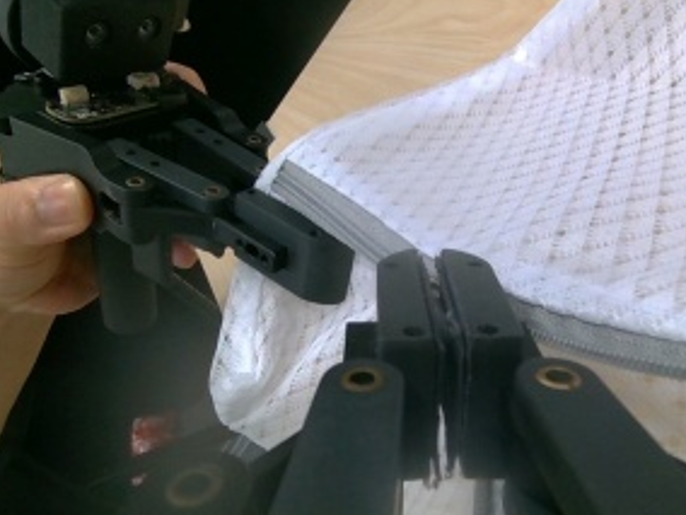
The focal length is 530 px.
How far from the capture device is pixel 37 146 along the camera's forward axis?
0.168 m

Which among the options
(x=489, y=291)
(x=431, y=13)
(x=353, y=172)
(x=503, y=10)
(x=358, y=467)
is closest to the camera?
(x=358, y=467)

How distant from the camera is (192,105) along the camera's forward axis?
201 millimetres

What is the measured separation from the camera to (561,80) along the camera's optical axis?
0.187m

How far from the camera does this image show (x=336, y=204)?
0.139m

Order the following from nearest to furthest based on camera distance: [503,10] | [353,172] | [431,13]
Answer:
[353,172]
[503,10]
[431,13]

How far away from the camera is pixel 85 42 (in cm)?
17.8

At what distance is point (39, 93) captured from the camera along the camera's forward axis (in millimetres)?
182

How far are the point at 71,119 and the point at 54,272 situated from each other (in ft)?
0.246

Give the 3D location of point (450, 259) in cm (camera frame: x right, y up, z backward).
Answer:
(2.0, 0.0, -9.8)

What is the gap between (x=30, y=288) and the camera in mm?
216

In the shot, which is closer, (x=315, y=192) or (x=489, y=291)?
(x=489, y=291)

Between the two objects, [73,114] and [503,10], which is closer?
[73,114]

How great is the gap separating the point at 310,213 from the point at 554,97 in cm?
10.0

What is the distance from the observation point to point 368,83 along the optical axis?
354 millimetres

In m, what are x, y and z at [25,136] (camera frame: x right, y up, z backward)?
(-0.097, 0.037, -0.168)

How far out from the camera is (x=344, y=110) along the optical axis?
36.5cm

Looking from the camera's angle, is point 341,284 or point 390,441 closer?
point 390,441

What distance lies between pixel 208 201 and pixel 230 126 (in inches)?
2.19

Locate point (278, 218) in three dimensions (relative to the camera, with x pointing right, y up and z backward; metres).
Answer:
(-0.017, 0.011, -0.146)

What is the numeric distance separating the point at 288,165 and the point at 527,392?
0.342 ft

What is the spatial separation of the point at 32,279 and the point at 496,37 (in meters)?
0.236

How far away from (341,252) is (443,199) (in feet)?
0.104
